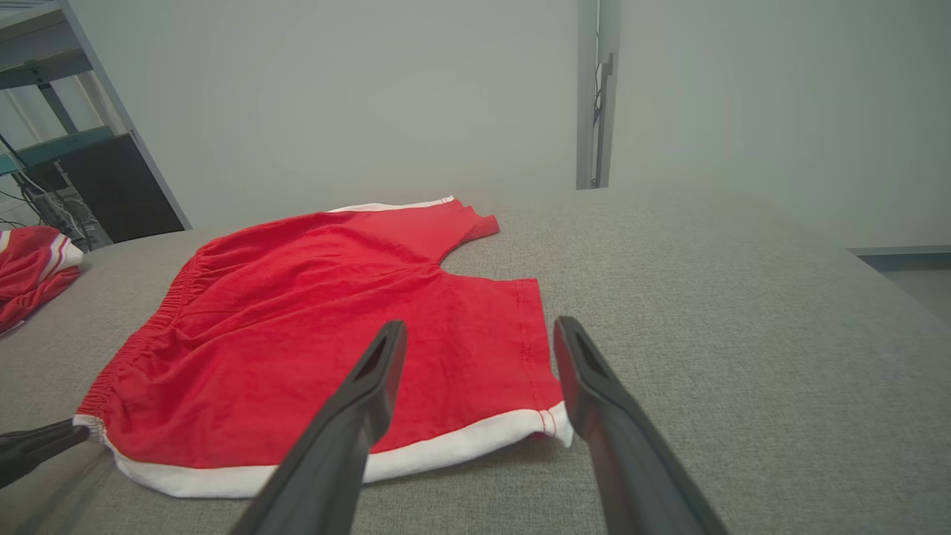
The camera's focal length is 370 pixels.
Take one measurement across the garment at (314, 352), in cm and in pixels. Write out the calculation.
Physical span ≈ 29.2 cm
Endpoints: (86, 394), (543, 310)
Span in the image = √((543 - 86)² + (394 - 310)²) = 465 px
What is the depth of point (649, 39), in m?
0.616
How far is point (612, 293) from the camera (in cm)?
27.6
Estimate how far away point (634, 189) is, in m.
0.454
